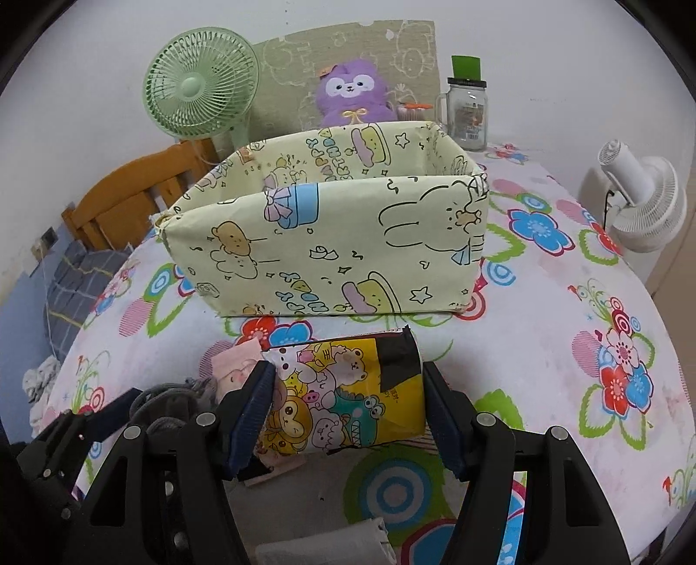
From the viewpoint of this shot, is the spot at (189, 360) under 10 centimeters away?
no

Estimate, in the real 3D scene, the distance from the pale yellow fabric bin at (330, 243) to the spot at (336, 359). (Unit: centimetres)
5.8 centimeters

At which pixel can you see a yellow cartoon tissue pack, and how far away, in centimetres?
(348, 391), 10.7 centimeters

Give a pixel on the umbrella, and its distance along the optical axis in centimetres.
I can't see the umbrella here.

